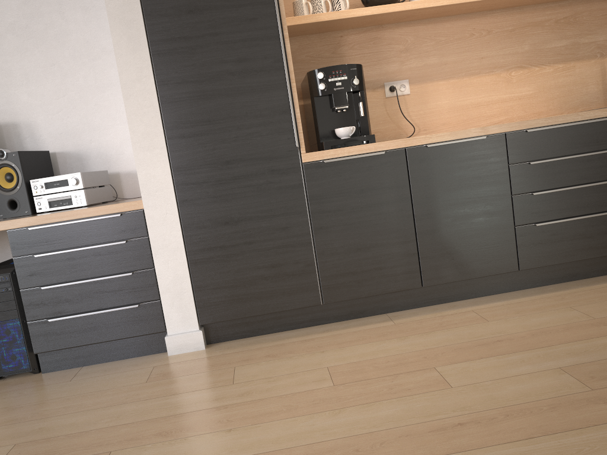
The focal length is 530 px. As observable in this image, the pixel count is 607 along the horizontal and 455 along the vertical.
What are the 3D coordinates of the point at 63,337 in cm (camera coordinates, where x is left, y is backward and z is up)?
(112, -246, -51)

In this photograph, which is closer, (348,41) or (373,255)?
(373,255)

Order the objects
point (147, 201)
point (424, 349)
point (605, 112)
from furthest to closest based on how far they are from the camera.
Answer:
point (605, 112) > point (147, 201) > point (424, 349)

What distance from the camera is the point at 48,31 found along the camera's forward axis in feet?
9.38

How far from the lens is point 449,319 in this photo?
2.42 meters

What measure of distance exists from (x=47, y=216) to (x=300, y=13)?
5.35ft

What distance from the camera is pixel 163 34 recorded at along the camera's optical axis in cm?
235

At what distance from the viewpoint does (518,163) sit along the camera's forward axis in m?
2.59

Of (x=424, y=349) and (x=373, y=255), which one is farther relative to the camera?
(x=373, y=255)

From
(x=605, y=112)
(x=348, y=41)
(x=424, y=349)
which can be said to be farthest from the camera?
(x=348, y=41)

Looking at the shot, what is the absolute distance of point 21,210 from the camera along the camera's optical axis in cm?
269

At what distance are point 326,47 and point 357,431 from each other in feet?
7.13

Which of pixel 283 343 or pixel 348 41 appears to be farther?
pixel 348 41

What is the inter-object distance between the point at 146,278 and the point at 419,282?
1.32 m

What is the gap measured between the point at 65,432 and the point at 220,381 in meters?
0.57

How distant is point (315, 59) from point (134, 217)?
4.51 ft

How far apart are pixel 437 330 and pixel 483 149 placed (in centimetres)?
91

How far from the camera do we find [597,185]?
8.58 feet

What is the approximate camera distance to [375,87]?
10.0 ft

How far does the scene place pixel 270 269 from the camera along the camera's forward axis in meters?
2.51

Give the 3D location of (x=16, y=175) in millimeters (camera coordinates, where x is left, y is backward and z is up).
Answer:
(1449, -2658, 265)

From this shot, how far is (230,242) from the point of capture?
8.14 ft

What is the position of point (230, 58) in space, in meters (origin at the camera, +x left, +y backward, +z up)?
(0.33, -2.39, 0.77)
